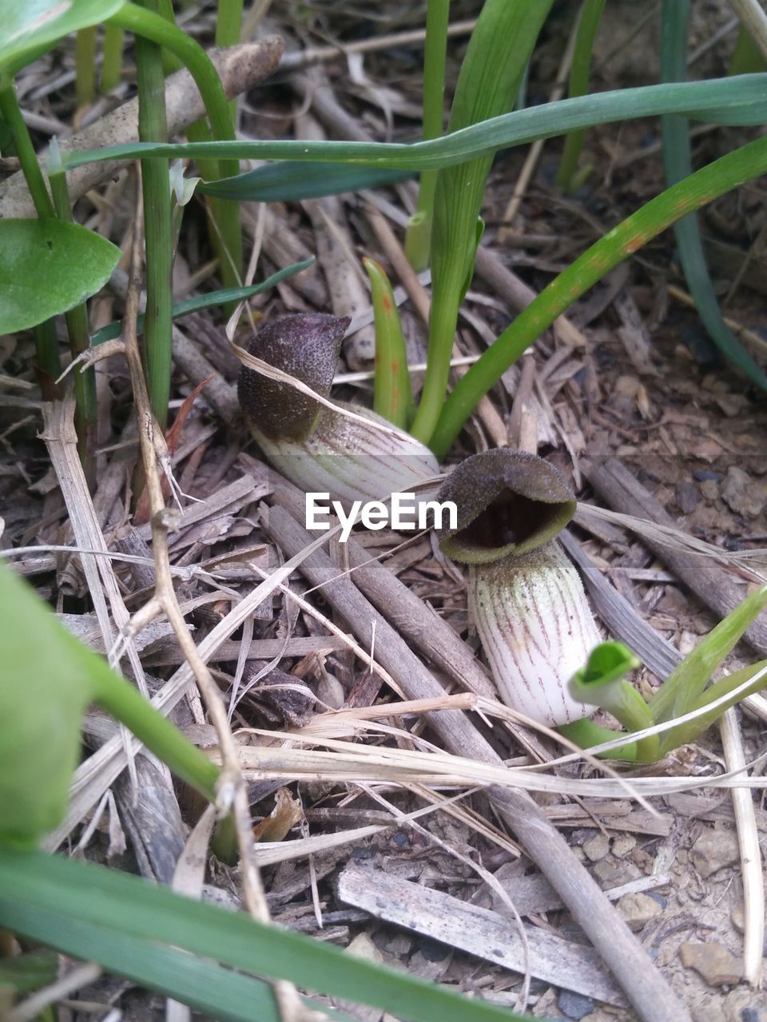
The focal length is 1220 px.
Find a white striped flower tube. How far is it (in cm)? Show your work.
Location: (522, 580)
Edge pixels: (492, 451), (555, 725)
Size in the image = √((555 - 492)² + (725 - 451)²) = 281 px
True size ≈ 4.3 cm
Depth = focal length · true size / size in the image = 1220 · 4.3 / 281 = 18.7 cm
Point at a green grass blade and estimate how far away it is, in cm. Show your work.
Location: (205, 300)
Edge pixels: (91, 339), (312, 262)
Size in the image = √((312 - 91)² + (339 - 262)²) = 234 px
True size ≈ 3.7 cm
Depth = focal length · true size / size in the image = 1220 · 3.7 / 234 = 19.3 cm
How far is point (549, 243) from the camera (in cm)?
24.4
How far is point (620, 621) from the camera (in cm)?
19.6
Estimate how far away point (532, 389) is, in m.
0.22
